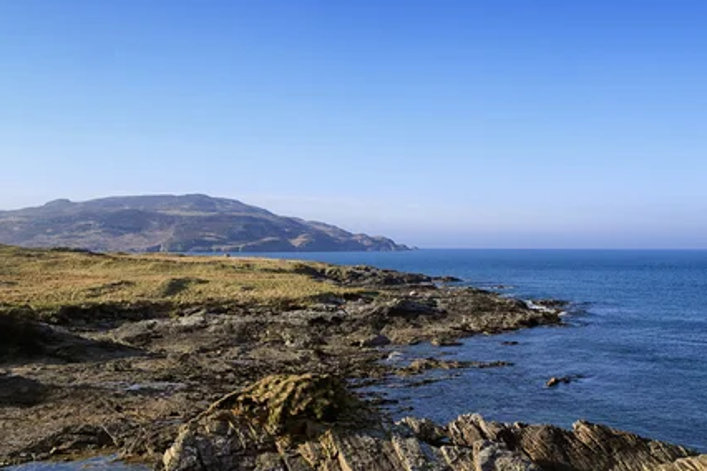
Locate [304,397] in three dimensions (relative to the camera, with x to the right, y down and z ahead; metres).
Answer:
(-2.00, 6.61, 24.43)

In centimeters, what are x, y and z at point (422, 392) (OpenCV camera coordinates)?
(509, 1169, 4470)

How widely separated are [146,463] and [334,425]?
422 inches

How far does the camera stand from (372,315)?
74613 millimetres

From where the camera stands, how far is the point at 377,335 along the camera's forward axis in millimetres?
66262

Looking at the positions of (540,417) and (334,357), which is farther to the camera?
(334,357)

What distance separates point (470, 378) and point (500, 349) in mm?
15684

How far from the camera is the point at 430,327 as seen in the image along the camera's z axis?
2932 inches

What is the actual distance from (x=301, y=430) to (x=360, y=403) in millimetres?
3203

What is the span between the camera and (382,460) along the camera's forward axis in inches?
871

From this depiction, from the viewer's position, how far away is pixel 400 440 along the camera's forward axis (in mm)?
22988

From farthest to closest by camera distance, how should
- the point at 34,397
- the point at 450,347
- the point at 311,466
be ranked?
the point at 450,347
the point at 34,397
the point at 311,466

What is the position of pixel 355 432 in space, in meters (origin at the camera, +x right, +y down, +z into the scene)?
(0.09, 7.75, 23.58)

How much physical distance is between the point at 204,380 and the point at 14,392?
494 inches

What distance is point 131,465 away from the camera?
28246 mm

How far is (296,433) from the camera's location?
77.5ft

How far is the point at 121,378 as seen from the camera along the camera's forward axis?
44020mm

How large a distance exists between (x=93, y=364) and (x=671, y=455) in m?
40.7

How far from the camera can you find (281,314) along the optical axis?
71.8 metres

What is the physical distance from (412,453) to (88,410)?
22564 mm

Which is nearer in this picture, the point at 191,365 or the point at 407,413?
the point at 407,413

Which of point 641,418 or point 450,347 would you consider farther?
point 450,347

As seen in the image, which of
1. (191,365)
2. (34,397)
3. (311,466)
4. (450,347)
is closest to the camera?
(311,466)
